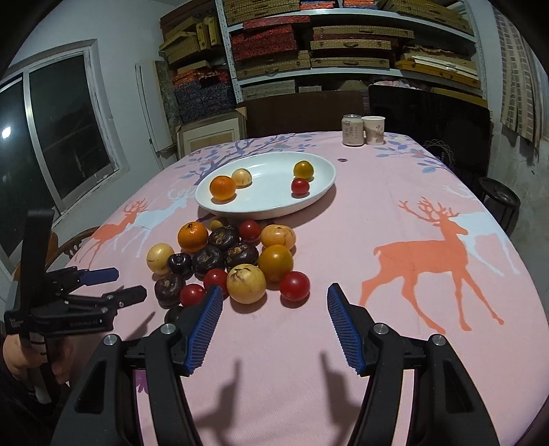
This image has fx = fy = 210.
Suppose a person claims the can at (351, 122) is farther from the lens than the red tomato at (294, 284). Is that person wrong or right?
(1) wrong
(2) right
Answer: (2)
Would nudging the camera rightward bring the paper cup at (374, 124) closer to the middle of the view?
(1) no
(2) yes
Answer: (2)
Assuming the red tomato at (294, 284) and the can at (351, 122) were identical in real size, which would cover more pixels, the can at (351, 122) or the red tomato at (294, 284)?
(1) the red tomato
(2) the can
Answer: (1)
